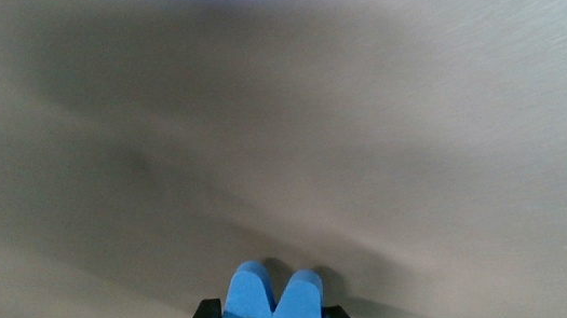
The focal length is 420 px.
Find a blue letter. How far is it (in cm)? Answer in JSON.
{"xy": [251, 304], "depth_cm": 13.9}
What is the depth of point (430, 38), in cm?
12.3
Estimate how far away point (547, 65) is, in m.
0.12
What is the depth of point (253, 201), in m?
0.15
